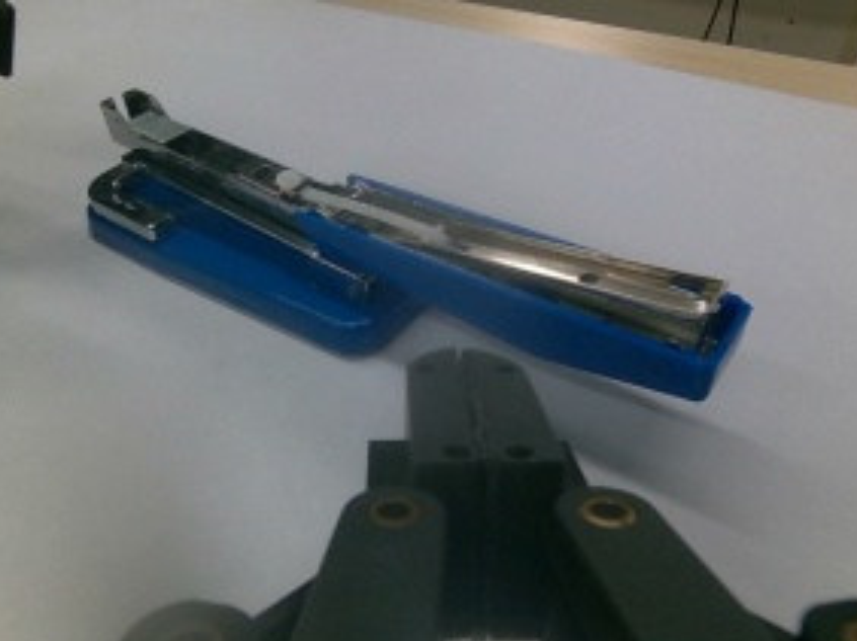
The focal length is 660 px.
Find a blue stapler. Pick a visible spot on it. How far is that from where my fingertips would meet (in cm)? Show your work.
Where the fingertips would meet: pixel (452, 414), depth ≈ 11.2 cm
Blue stapler: pixel (332, 256), depth ≈ 18.3 cm
Ahead = object depth − fingertip depth = 18.3 − 11.2 = 7.1 cm
Right of the fingertips ≈ -2.7 cm
Down from the fingertips ≈ -3.9 cm
Distance = √(ahead² + right² + down²) = √(7.1² + (-2.7)² + (-3.9)²) = 8.5 cm
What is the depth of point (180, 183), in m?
0.213
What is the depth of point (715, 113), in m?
0.270
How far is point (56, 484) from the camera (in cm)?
16.0
